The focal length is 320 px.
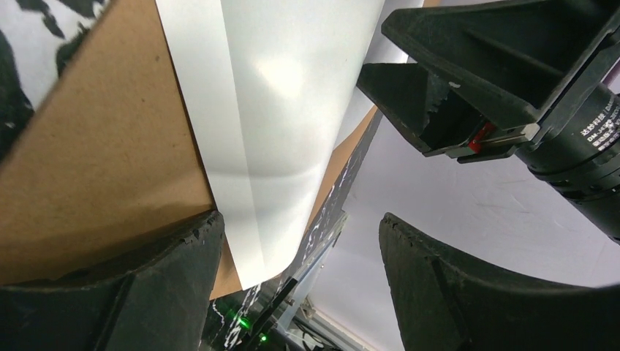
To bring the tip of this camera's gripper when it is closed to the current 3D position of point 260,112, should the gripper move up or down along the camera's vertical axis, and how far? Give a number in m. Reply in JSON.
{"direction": "up", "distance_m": 0.046}

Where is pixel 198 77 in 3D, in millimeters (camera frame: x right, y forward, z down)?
(-33, 97, -31)

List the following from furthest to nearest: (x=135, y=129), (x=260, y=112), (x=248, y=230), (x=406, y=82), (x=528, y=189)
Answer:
(x=528, y=189), (x=406, y=82), (x=248, y=230), (x=260, y=112), (x=135, y=129)

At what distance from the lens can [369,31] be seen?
19.4cm

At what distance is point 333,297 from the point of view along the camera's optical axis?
70.9cm

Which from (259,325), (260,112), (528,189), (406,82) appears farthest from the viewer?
(528,189)

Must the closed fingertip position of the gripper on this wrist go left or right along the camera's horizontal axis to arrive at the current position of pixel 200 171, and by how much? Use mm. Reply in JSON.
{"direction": "left", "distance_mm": 38}

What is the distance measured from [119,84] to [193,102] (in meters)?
0.026

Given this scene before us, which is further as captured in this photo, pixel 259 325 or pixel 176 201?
pixel 259 325

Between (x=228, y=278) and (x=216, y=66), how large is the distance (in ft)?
0.491

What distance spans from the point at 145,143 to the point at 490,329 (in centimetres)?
9.7

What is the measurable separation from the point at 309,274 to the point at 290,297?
0.406 ft

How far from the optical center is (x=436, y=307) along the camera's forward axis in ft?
0.276

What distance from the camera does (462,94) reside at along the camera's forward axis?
14.9 cm

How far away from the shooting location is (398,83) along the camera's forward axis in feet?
0.732

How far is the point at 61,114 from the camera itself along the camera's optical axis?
2.68 inches

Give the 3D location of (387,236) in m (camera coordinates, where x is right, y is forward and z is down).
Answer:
(0.035, 0.134, 0.025)

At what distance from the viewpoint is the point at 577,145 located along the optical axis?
0.560ft

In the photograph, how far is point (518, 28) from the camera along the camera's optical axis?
147 millimetres

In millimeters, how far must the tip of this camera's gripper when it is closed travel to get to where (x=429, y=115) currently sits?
133

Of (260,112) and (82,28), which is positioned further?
(260,112)

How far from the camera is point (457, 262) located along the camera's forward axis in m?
0.085

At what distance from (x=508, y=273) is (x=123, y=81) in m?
0.107

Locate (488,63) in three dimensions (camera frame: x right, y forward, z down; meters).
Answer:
(0.086, 0.146, -0.053)

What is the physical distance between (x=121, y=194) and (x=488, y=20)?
172 millimetres

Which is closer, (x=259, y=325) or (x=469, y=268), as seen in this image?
(x=469, y=268)

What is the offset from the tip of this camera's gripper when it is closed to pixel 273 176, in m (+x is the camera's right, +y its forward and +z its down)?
(-0.015, 0.028, -0.019)
